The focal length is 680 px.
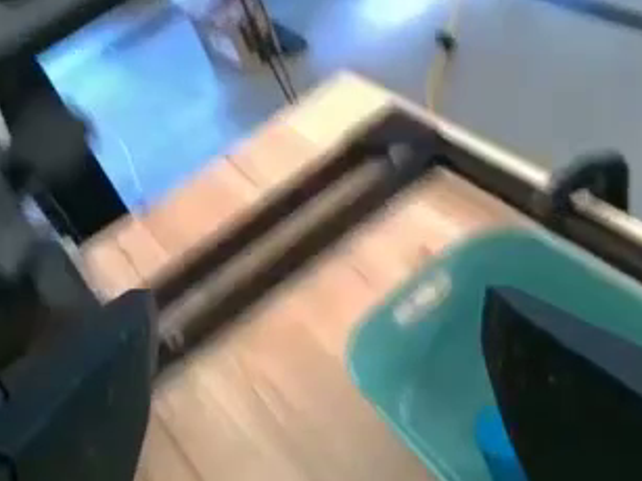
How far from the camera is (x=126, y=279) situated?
1.984 feet

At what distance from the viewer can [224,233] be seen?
0.592 meters

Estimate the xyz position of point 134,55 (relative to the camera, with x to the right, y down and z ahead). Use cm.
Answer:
(-76.2, -75.5, 267.2)

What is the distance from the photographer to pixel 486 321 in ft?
0.356

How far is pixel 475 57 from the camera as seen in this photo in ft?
7.079

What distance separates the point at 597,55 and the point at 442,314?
1814 millimetres

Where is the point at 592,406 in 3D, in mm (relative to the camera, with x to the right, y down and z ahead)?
(31, 19, 81)

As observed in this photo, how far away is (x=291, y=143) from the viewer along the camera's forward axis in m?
0.672

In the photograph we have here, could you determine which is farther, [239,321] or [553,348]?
[239,321]

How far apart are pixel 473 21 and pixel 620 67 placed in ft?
1.761

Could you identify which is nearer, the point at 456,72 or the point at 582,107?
the point at 582,107

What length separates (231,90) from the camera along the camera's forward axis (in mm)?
2315

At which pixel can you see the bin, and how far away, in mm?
(461,352), 473 mm

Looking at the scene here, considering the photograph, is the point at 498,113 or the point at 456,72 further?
the point at 456,72

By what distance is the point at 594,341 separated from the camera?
0.288 feet

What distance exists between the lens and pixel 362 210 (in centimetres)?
57.9

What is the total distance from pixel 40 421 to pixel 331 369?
1.443 feet

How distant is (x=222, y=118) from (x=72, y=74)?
0.893 m
